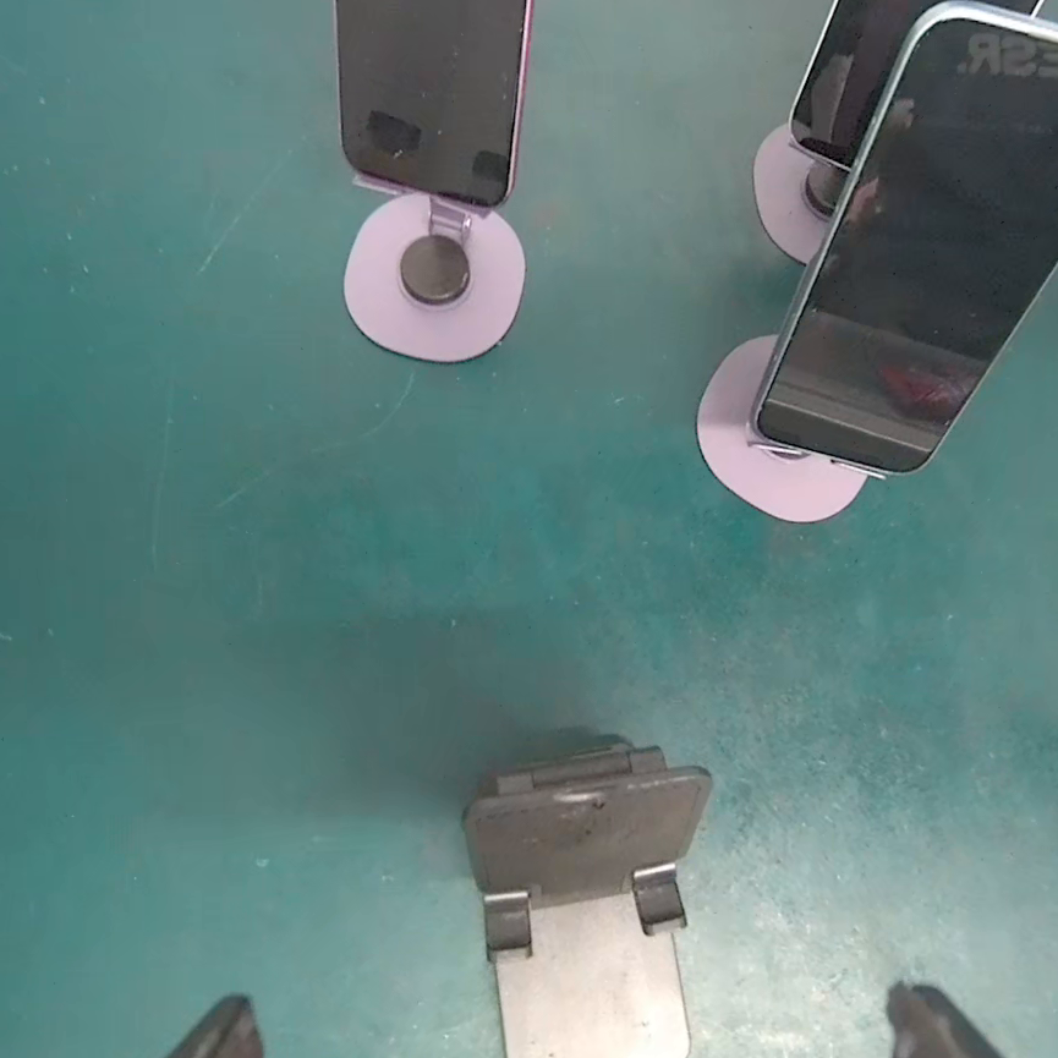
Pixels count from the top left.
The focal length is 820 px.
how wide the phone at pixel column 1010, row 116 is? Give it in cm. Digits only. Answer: 7.0
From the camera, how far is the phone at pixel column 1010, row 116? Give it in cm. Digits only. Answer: 23.0
